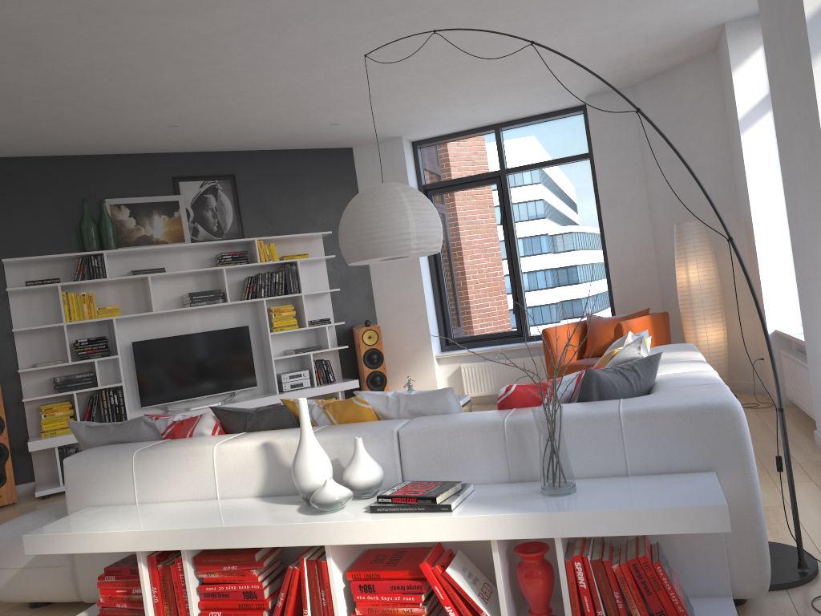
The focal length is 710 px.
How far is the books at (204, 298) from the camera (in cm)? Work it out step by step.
Edge pixels: (182, 300), (225, 295)
Physical size: about 42.0 cm
Size in pixels = sqrt((225 - 182)^2 + (300 - 295)^2) = 43 px
Distance from the camera = focal length * physical size / size in pixels = 710 * 42.0 / 43 = 693.5 cm
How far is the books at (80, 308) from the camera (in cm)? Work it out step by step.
Edge pixels: (78, 293), (82, 320)
Physical size: about 24.6 cm
Size in pixels = sqrt((82 - 78)^2 + (320 - 293)^2) = 27 px
Distance from the camera = focal length * physical size / size in pixels = 710 * 24.6 / 27 = 646.9 cm
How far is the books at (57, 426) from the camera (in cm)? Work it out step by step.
Edge pixels: (41, 425), (73, 419)
Physical size: about 28.4 cm
Size in pixels = sqrt((73 - 41)^2 + (425 - 419)^2) = 33 px
Distance from the camera = focal length * physical size / size in pixels = 710 * 28.4 / 33 = 611.0 cm
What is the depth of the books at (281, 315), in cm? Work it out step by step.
Edge pixels: (270, 317), (296, 314)
Physical size: about 26.8 cm
Size in pixels = sqrt((296 - 270)^2 + (317 - 314)^2) = 26 px
Distance from the camera = focal length * physical size / size in pixels = 710 * 26.8 / 26 = 731.8 cm
